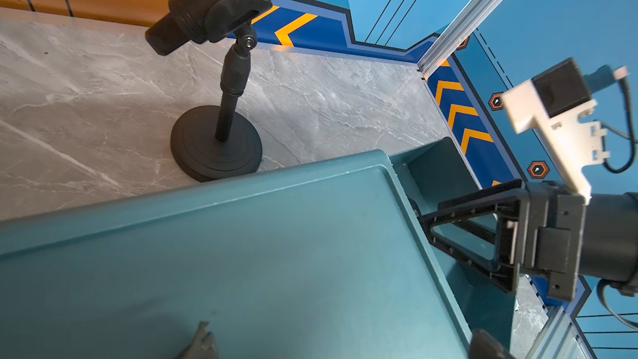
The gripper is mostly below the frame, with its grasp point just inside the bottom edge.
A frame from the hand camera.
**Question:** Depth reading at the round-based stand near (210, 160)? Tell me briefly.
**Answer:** The depth is 13.2 inches.

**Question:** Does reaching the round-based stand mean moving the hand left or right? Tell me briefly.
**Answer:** Left, judging by the image.

